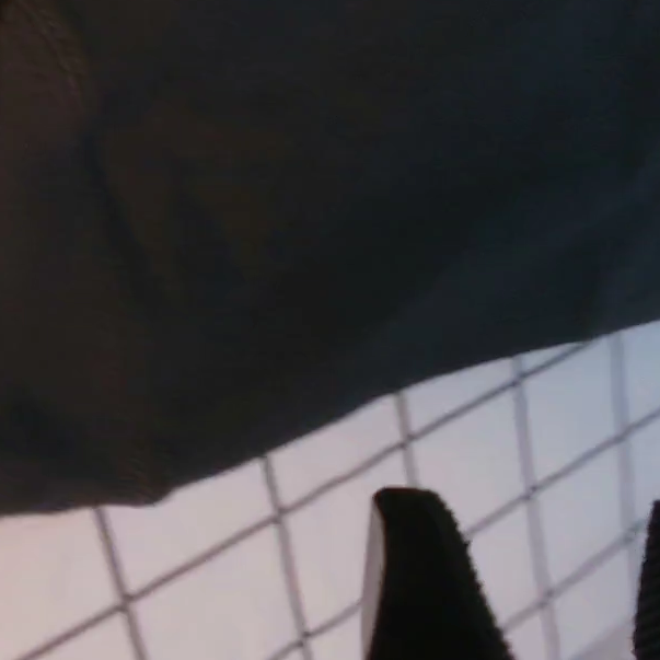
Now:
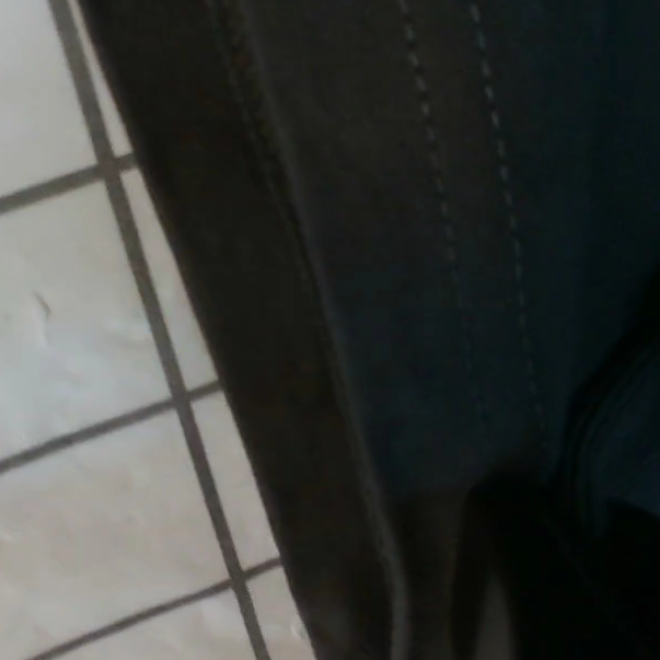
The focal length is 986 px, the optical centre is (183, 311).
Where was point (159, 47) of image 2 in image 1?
out of view
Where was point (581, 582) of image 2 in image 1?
on the gripper
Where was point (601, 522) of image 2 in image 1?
on the gripper
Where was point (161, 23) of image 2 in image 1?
out of view
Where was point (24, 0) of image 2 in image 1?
out of view
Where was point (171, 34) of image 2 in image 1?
out of view
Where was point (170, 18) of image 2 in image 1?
out of view
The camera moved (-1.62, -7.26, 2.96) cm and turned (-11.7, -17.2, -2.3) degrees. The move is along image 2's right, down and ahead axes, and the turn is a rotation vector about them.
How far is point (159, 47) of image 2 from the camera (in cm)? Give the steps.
Same point in image 1: out of view, so can't triangulate
Estimated depth ≈ 12.3 cm
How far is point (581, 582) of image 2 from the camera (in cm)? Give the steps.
Same point in image 1: it moves with the camera, so can't triangulate
Estimated depth ≈ 9.6 cm
